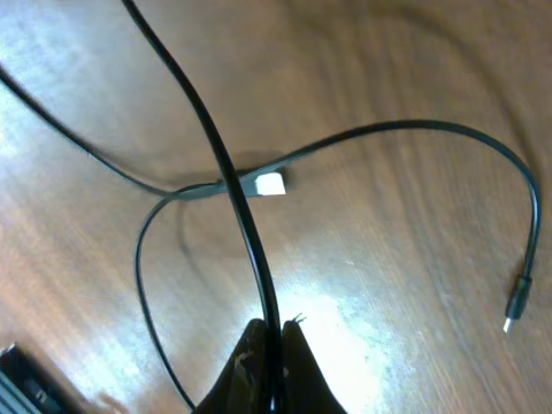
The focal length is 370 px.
Question: Find the depth of the spot at (507, 230). Roughly is fine.
Answer: 17 cm

Question: distance from camera to the spot at (82, 181)? Roughly is fine.
Answer: 22 cm

Question: What's farther from the viewpoint: the spot at (399, 83) or the spot at (9, 62)?
Answer: the spot at (9, 62)

Question: Taking depth into account, what's the distance between the spot at (159, 294) and the spot at (507, 230)? Roughly is fine.
Answer: 20 cm

Question: So how far away from us is the spot at (518, 205) in this picture? Roughly is fine.
Answer: 17 cm

Question: Compare the depth of the spot at (159, 294) and the spot at (248, 367). Which is farther?
Answer: the spot at (159, 294)

Question: Between the spot at (248, 367) and the spot at (9, 62), how far is it? Roughly is fine.
Answer: 22 cm

Question: The spot at (399, 83) is how far from the spot at (518, 205)? Roughly is fine.
Answer: 8 cm

